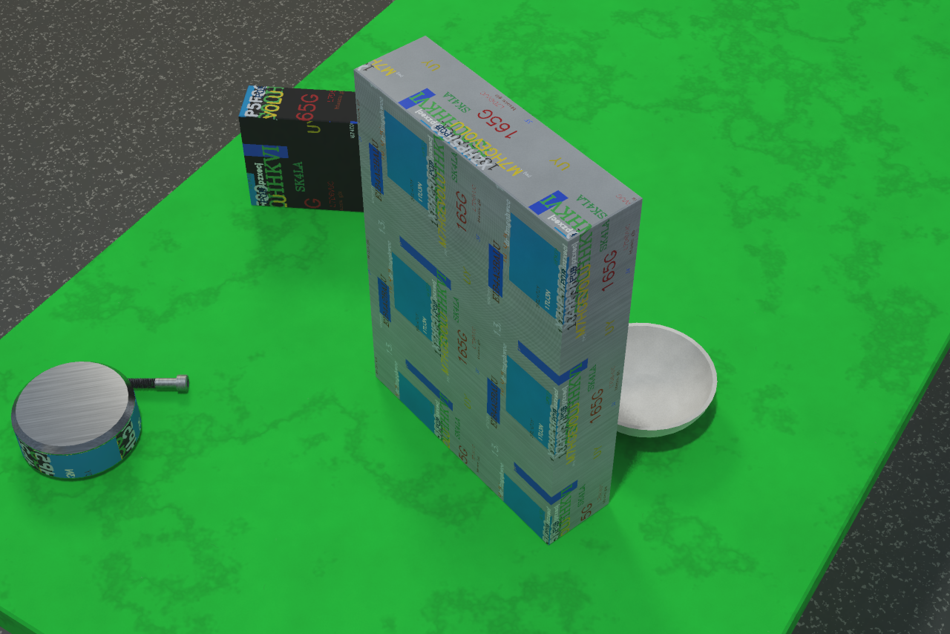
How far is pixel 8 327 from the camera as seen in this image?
2.157 meters

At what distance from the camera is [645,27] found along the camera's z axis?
139.0cm

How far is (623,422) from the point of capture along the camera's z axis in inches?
39.95

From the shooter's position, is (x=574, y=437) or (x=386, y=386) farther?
(x=386, y=386)

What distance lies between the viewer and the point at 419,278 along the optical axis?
948mm

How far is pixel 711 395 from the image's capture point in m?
1.032

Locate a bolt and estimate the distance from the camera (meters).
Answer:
[162, 383], 1.070 meters

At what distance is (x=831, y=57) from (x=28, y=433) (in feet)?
2.598

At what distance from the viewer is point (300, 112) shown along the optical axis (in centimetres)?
115.2

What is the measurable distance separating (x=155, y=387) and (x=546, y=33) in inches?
21.11

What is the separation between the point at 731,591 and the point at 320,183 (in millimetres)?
470

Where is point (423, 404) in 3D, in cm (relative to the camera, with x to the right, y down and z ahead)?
(-3.6, 6.2, 104.0)

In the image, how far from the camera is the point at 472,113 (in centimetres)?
85.5

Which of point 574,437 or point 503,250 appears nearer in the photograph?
point 503,250

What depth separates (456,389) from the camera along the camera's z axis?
38.73 inches

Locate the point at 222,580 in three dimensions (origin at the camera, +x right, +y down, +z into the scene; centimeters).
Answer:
(-16.5, 17.2, 96.5)

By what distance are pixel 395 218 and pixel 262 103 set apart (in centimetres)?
27.4

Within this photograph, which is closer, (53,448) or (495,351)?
(495,351)

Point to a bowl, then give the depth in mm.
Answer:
(663, 381), 1079 mm
